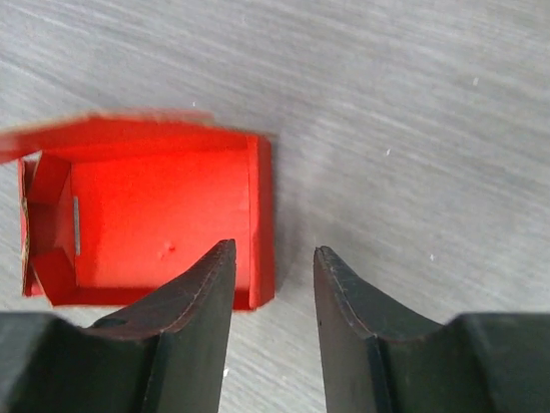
Out of the paper box at <158, 216> and pixel <322, 315>, which one is the farther away? paper box at <158, 216>
What distance separates pixel <287, 267> from the camera? Use cm. Number only. 19.9
What's the depth of pixel <248, 127> in this frame? Use cm. Number only. 20.5
